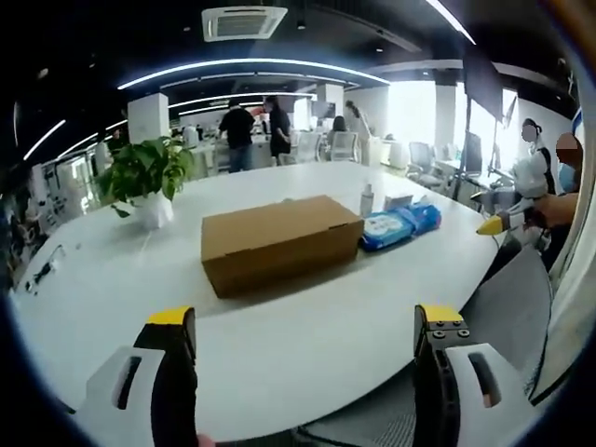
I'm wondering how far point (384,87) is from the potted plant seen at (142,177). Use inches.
around 247.3 inches
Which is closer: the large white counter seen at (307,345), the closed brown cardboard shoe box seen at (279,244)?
the large white counter
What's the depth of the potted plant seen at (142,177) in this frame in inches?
around 16.0 inches
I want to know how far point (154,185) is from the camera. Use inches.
around 17.9 inches
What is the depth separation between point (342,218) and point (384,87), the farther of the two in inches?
around 162.1 inches
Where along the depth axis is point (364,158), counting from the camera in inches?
around 158.3 inches
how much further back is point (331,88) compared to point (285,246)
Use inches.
around 194.9 inches
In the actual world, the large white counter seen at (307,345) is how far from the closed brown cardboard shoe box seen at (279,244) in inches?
around 6.3 inches
